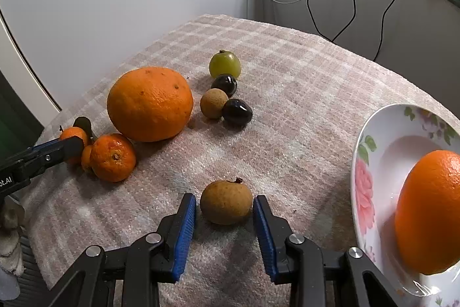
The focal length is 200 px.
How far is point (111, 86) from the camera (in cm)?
24.8
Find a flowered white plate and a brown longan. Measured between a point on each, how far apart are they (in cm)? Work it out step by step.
Flowered white plate: pixel (382, 152), depth ≈ 11.4 cm
Brown longan: pixel (226, 202), depth ≈ 11.0 cm
Offset in the image plane ≈ 11.8 cm
Depth offset = 11.4 - 11.0 = 0.4 cm
Total distance = sqrt(offset in the image plane^2 + depth offset^2) = sqrt(11.8^2 + 0.4^2) = 11.8 cm
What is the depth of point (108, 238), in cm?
12.4
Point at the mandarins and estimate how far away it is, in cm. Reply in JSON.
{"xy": [113, 162], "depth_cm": 13.6}
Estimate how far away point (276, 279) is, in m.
0.065
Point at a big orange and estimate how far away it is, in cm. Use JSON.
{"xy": [149, 104], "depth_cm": 13.6}
